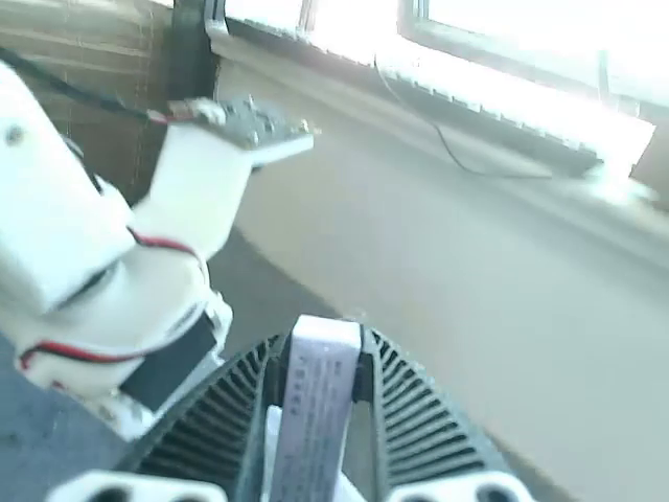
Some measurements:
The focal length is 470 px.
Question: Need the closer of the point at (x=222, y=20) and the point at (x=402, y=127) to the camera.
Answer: Depth-wise, of the point at (x=222, y=20) and the point at (x=402, y=127), the nearer is the point at (x=402, y=127).

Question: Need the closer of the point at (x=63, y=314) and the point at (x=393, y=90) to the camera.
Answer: Depth-wise, of the point at (x=63, y=314) and the point at (x=393, y=90), the nearer is the point at (x=63, y=314).

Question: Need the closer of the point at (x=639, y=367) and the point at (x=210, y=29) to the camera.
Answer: Depth-wise, of the point at (x=639, y=367) and the point at (x=210, y=29), the nearer is the point at (x=639, y=367).

